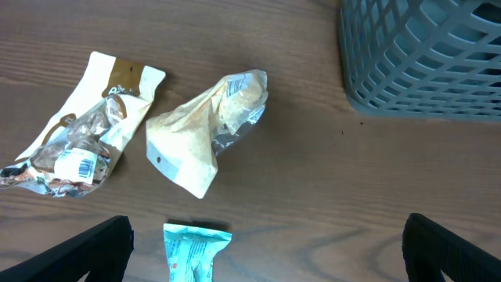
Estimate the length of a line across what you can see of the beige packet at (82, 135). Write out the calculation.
Real size ≈ 21.3 cm
Edges: (38, 192), (140, 63)
Size in the image = √((140 - 38)² + (192 - 63)²) = 164 px
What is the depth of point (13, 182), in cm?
29.9
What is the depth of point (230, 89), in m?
0.362
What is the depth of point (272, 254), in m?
0.335
